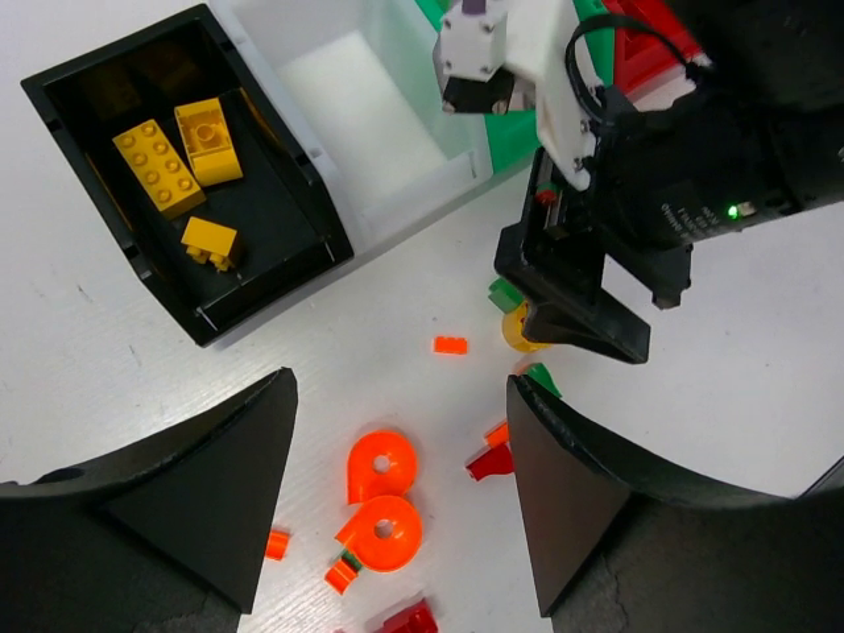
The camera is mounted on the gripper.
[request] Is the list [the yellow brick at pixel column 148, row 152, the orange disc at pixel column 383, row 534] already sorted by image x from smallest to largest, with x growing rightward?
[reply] Yes
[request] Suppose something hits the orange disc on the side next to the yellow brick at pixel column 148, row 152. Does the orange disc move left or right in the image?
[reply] Right
